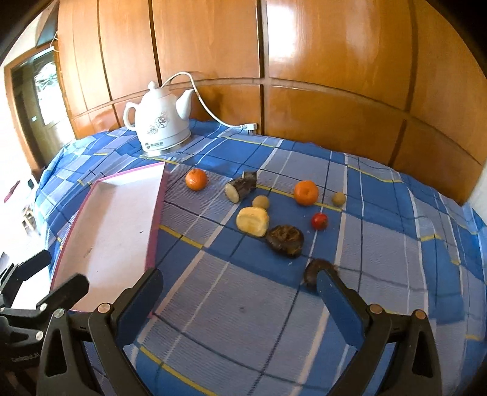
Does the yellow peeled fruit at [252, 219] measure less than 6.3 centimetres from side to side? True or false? true
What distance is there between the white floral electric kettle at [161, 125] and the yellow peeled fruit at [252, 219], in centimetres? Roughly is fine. Looks like 34 centimetres.
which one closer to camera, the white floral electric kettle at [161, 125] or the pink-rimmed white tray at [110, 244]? That's the pink-rimmed white tray.
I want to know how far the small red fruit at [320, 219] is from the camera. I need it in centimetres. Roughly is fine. It's about 25 centimetres away.
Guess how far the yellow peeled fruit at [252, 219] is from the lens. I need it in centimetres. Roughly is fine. Its depth is about 25 centimetres.
